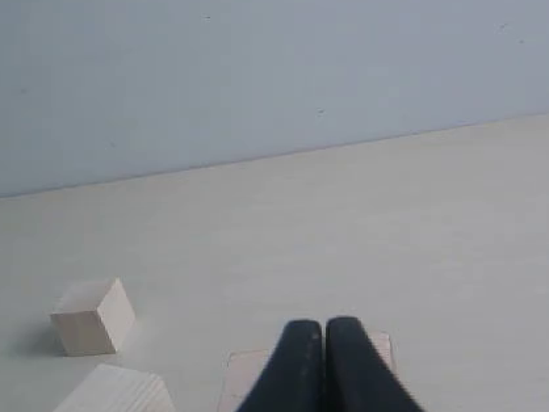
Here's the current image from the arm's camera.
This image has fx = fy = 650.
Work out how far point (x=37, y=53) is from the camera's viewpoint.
71.3 centimeters
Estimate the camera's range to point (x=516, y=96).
66.4 centimeters
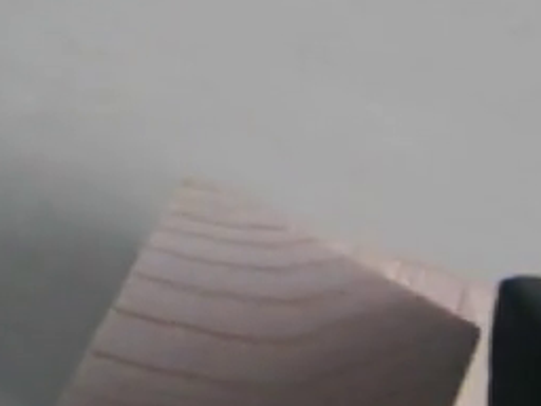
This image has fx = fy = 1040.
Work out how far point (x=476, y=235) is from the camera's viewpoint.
35.6 centimeters
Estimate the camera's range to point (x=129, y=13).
37.5 centimeters
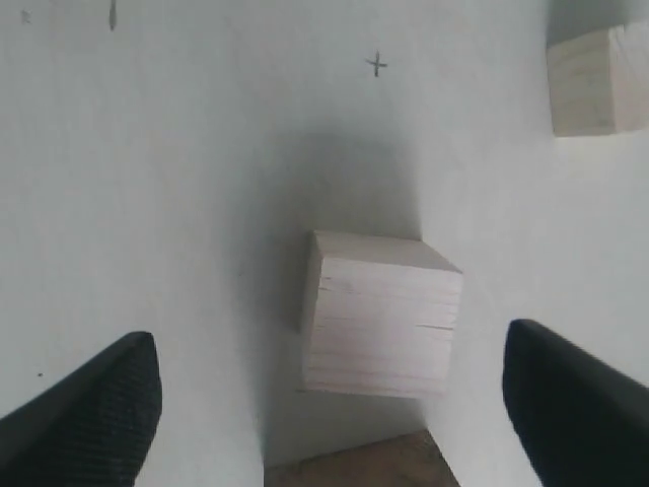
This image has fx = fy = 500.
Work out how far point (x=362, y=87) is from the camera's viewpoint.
20.9 centimeters
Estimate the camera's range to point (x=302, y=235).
21.5 centimeters
